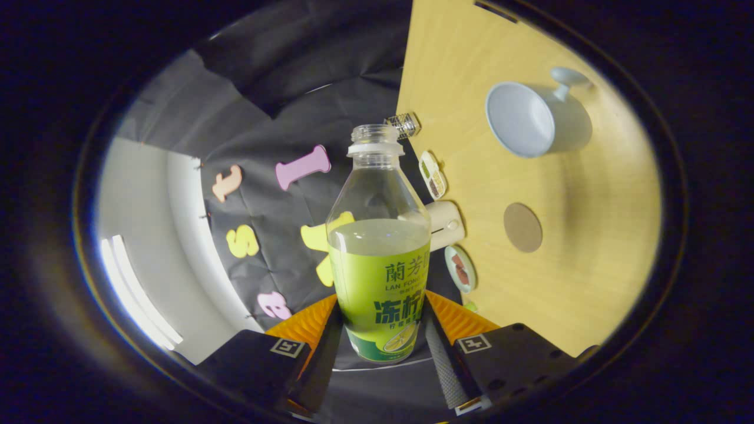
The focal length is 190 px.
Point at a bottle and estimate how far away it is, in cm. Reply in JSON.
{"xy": [378, 227], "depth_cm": 8.8}
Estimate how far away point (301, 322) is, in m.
0.087
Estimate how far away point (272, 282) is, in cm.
85.8
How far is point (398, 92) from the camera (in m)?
0.732
